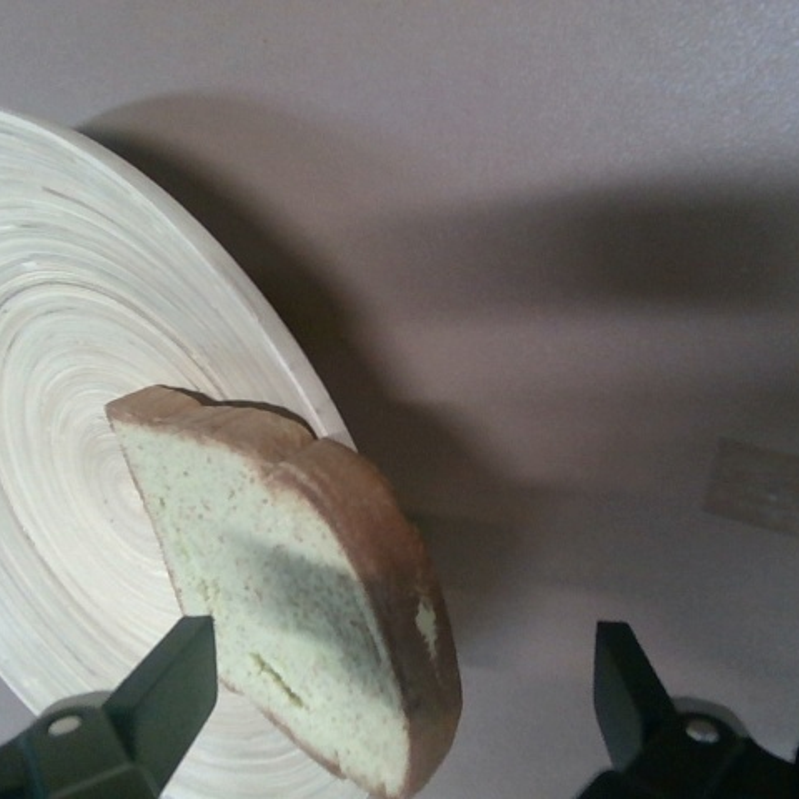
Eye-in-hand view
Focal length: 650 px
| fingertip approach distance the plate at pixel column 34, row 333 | 10.1 cm |
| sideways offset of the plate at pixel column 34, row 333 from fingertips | Left by 15.5 cm |
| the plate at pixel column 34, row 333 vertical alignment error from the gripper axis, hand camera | Up by 7.6 cm |
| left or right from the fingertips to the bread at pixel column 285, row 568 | Left |
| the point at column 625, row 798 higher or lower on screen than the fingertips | Lower |
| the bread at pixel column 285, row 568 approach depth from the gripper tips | 0.8 cm |
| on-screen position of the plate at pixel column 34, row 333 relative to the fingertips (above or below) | Above |
